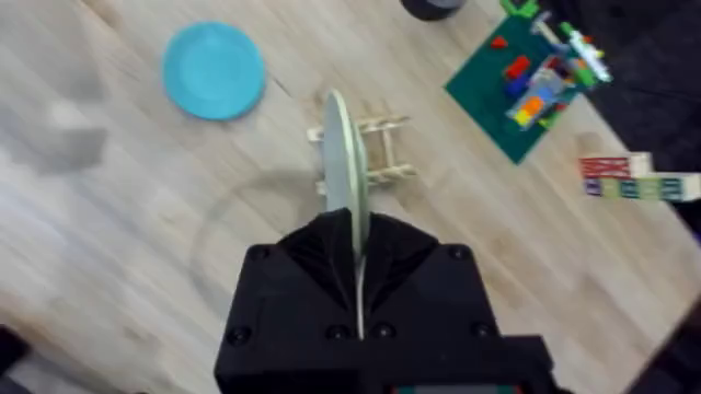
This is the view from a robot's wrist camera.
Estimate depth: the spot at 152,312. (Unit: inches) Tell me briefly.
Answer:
In this image, the depth of the spot at 152,312 is roughly 18.8 in.
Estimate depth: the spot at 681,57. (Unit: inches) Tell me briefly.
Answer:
In this image, the depth of the spot at 681,57 is roughly 69.7 in.
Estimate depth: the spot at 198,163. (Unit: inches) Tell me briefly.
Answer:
In this image, the depth of the spot at 198,163 is roughly 18.9 in.
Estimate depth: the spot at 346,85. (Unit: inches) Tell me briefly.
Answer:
In this image, the depth of the spot at 346,85 is roughly 20.4 in.
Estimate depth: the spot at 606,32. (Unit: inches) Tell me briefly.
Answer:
In this image, the depth of the spot at 606,32 is roughly 65.7 in.
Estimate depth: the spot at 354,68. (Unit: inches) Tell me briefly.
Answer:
In this image, the depth of the spot at 354,68 is roughly 20.4 in.
